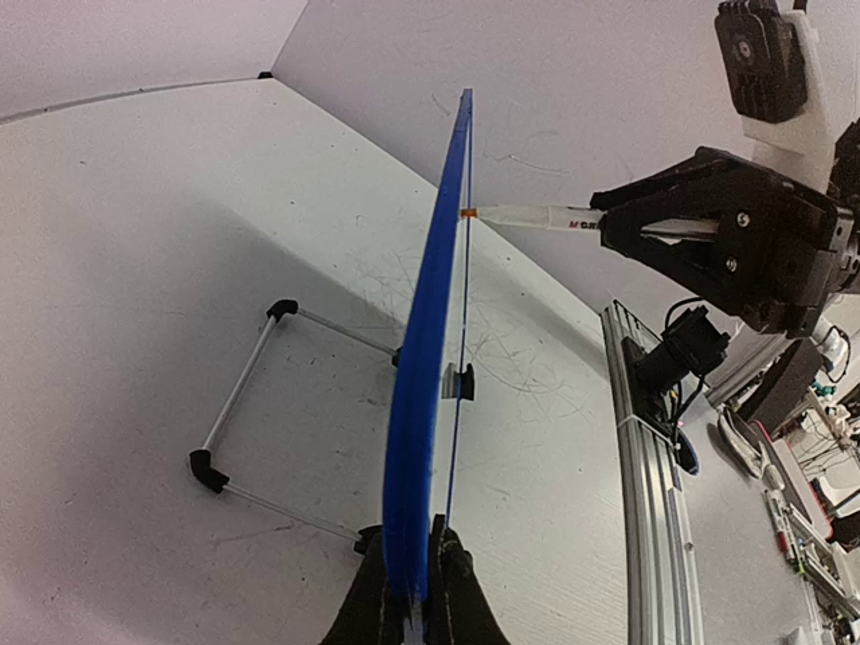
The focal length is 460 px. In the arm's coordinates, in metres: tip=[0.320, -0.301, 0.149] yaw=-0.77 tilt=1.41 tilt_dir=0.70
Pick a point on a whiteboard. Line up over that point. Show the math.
Whiteboard: at (417, 445)
Going straight down, the gripper lands at: (259, 641)
Gap right in the picture ~ -0.026 m (measured parallel to the ground, though from here the point appears right of the landing spot)
Gap up in the picture ~ -0.010 m (measured parallel to the ground, though from here the point appears above the landing spot)
Picture right, in the arm's axes = (cos(yaw), sin(yaw)) = (cos(-0.77), sin(-0.77)) = (0.718, -0.696)
Picture up, in the arm's axes = (-sin(yaw), cos(yaw)) = (0.696, 0.718)
Move = gap right * picture right + gap up * picture up = -0.026 * (0.718, -0.696) + (-0.010) * (0.696, 0.718) = (-0.026, 0.011) m
New position = tip + move = (0.320, -0.301) + (-0.026, 0.011) = (0.294, -0.290) m
Length of the move = sqrt((-0.026)**2 + 0.011**2) = 0.028 m
Lined up before moving (within 0.02 m)? 0.028 >= 0.02, so no
